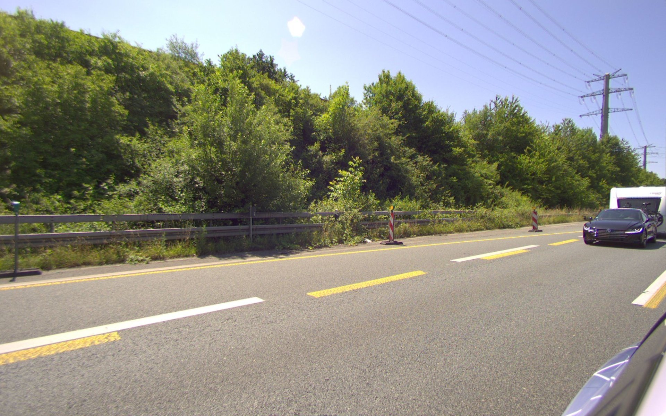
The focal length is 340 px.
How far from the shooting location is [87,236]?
8.64m

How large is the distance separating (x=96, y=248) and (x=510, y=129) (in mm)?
45835

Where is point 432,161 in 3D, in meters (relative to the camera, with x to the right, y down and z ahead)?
(7.79, -3.07, 25.86)

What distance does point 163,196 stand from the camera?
10913 millimetres

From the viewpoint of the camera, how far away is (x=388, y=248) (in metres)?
11.8

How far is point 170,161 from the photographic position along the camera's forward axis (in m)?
12.2

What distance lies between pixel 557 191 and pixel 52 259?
4546 centimetres

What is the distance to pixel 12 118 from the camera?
35.2ft

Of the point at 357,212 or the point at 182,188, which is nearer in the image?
the point at 182,188

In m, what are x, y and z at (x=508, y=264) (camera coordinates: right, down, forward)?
(4.52, 1.45, 8.65)

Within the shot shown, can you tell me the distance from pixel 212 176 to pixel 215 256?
14.2ft

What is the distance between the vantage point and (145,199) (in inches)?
445

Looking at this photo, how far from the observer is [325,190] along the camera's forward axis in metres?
18.0

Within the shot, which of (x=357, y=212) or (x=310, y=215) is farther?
(x=357, y=212)

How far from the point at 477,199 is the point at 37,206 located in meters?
27.3

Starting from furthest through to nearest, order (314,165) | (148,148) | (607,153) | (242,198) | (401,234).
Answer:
(607,153) → (314,165) → (401,234) → (148,148) → (242,198)

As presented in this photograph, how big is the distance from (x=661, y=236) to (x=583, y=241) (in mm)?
5805

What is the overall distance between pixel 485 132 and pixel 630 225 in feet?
99.5

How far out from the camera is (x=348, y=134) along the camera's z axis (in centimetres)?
2052

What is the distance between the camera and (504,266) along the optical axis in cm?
833

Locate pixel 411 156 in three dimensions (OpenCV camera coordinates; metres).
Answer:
(6.61, -3.62, 27.27)

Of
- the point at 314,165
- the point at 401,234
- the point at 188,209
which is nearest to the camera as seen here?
the point at 188,209

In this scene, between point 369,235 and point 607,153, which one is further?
point 607,153
